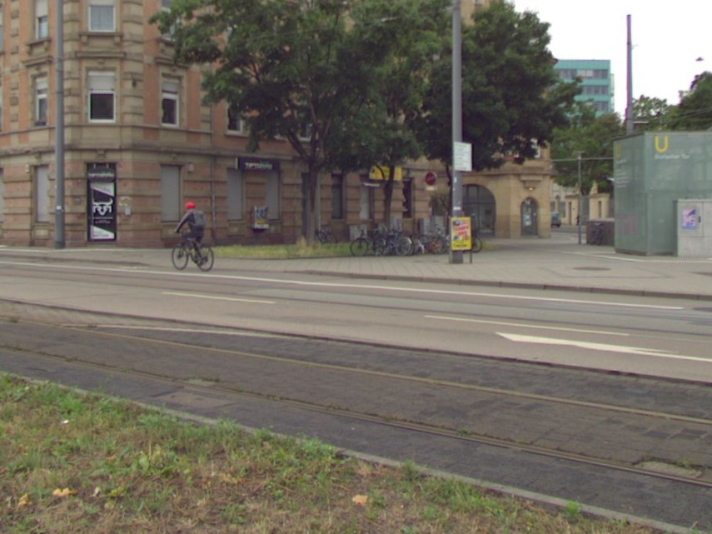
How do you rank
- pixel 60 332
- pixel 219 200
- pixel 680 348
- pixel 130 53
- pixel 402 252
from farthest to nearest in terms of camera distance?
pixel 219 200
pixel 130 53
pixel 402 252
pixel 60 332
pixel 680 348

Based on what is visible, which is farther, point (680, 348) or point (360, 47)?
point (360, 47)

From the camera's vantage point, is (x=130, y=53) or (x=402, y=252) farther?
(x=130, y=53)

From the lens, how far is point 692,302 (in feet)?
50.3

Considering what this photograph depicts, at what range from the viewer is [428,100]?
38421 millimetres

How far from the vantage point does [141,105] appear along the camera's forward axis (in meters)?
32.9

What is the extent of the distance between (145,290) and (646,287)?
33.0ft

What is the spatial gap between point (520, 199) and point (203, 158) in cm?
2936

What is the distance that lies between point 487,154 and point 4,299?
28.3 metres

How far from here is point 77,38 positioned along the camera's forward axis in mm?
31873

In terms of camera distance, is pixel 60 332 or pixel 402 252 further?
pixel 402 252

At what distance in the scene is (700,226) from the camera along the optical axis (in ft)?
90.5

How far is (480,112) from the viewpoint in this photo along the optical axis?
36.7 metres

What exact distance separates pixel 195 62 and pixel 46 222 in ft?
31.6

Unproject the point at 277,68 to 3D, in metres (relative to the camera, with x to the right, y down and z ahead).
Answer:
(-2.51, -6.16, 26.10)

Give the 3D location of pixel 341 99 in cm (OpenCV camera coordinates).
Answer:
(-55, -585, 2962)

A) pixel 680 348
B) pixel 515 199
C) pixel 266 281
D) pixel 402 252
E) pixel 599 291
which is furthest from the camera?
pixel 515 199

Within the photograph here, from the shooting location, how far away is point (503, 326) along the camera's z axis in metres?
11.2

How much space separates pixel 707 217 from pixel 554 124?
1529 centimetres

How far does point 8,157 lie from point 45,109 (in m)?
3.39

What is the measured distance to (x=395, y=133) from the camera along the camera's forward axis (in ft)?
113

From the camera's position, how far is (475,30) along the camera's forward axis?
38509 mm

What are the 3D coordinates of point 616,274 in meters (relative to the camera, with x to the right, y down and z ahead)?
(6.04, 0.14, 20.03)
